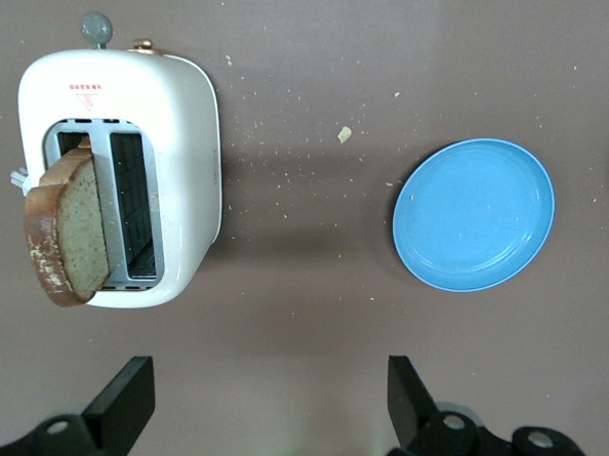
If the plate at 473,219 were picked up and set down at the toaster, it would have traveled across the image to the left.
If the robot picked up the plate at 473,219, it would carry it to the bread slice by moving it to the left in the frame.
